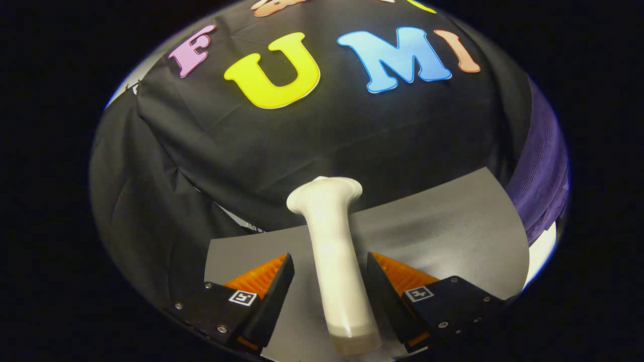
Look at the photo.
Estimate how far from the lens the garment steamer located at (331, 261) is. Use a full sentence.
From where the picture was taken, the garment steamer located at (331, 261) is about 14.0 cm away.
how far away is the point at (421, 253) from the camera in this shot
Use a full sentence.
Seen from the camera, the point at (421, 253) lies at a depth of 14.6 cm.
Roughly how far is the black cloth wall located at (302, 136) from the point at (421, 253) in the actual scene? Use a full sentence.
As the crow flies, the black cloth wall located at (302, 136) to the point at (421, 253) is 57.6 cm.
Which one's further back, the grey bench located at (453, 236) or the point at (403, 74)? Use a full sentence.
Seen from the camera, of the grey bench located at (453, 236) and the point at (403, 74) the further one is the point at (403, 74).
